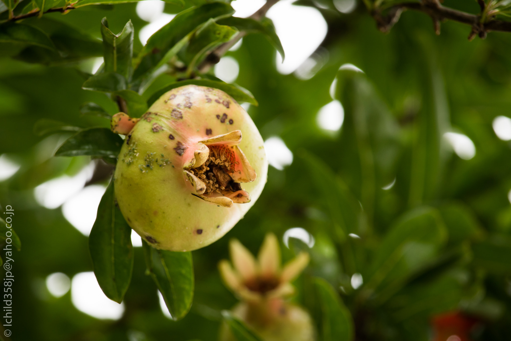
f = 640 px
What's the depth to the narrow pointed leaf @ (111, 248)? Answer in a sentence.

From where the picture was taken, the narrow pointed leaf @ (111, 248) is about 26.1 centimetres away.

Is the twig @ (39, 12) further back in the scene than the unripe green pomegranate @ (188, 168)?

Yes

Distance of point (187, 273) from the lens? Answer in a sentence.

The range from the camera to point (187, 273) is 27.0 centimetres.

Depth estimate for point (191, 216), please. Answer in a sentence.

From the viewpoint of this photo, point (191, 216) is 22.9 centimetres away.

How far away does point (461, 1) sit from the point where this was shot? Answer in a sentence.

In camera coordinates, point (461, 1) has a depth of 35.0 centimetres.

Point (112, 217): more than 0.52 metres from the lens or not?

No

